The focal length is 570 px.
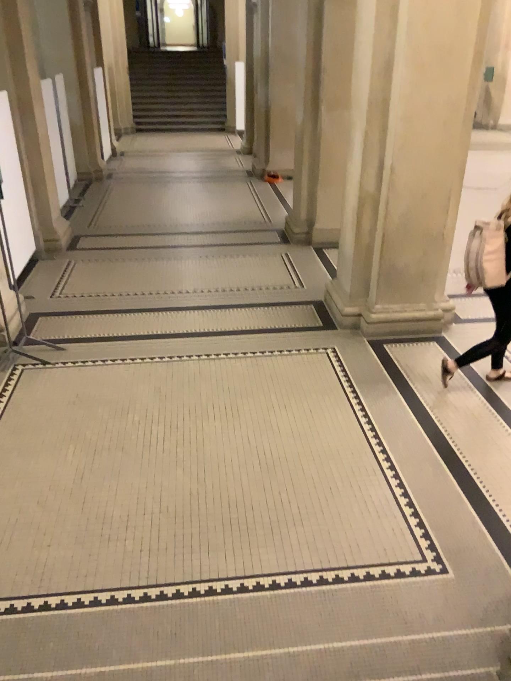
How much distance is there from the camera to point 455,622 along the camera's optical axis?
2604 mm

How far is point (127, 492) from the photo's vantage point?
3381 millimetres

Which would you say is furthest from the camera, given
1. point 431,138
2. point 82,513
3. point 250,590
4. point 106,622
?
point 431,138

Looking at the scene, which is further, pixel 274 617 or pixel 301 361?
pixel 301 361

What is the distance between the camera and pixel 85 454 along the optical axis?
3697mm

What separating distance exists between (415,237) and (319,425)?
200 cm

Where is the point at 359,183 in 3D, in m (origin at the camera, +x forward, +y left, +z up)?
(4.78, -0.89, 1.27)

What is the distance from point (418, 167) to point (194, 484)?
3.08 meters

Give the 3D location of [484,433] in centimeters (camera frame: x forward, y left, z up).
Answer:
(379, -154, -67)

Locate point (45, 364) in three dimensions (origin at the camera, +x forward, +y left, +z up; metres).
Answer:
(4.63, 1.71, -0.26)

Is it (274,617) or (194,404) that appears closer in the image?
(274,617)

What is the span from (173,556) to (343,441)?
1.40 metres

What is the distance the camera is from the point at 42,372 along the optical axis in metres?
4.55

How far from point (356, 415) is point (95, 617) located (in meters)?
2.19

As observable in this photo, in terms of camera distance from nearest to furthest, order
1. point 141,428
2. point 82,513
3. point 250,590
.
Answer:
point 250,590 < point 82,513 < point 141,428

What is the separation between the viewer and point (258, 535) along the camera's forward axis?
10.1ft

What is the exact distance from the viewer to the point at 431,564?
2.91 metres

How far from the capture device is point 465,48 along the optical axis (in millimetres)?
4141

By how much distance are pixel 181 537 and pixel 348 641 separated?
1.02m

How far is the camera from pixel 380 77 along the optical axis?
174 inches

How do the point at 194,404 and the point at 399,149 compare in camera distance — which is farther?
the point at 399,149

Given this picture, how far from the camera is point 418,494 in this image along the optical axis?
3.35 metres

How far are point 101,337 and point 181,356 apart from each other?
747mm
